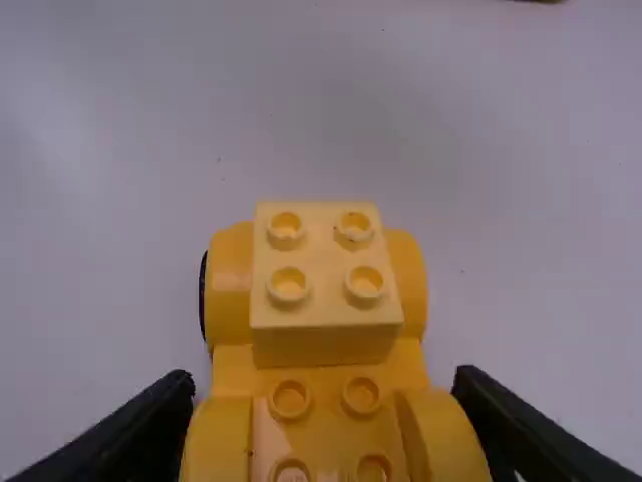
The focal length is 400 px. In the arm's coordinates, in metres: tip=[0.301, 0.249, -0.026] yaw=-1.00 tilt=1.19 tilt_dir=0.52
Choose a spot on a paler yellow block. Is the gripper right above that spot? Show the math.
Paler yellow block: at (327, 270)
Where the gripper would land: (325, 390)
Gap right in the picture ~ -0.002 m
Gap up in the picture ~ 0.018 m
Picture right, in the arm's axes = (cos(yaw), sin(yaw)) = (cos(-1.00), sin(-1.00)) = (0.540, -0.841)
Picture up, in the arm's axes = (-sin(yaw), cos(yaw)) = (0.841, 0.540)
Move = gap right * picture right + gap up * picture up = -0.002 * (0.540, -0.841) + 0.018 * (0.841, 0.540) = (0.014, 0.011) m
Target = tip + move = (0.301, 0.249) + (0.014, 0.011) = (0.315, 0.260) m
Length of the move = sqrt(0.014**2 + 0.011**2) = 0.018 m
Lined up (within 0.02 m)? 0.018 < 0.02, so yes
